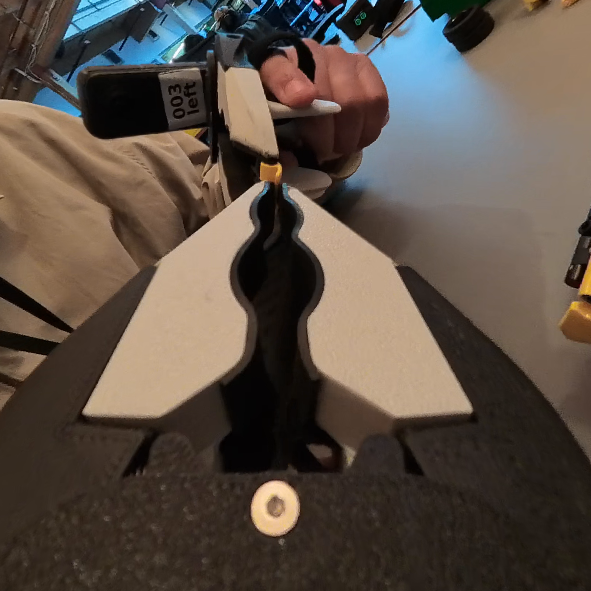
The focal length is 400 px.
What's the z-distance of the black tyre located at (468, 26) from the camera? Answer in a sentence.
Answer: It's roughly 15.0 inches from the lens.
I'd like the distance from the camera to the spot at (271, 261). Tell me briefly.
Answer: 15.6 inches, roughly.
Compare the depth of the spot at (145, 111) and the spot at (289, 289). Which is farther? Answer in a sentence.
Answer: The farther one is the spot at (289, 289).
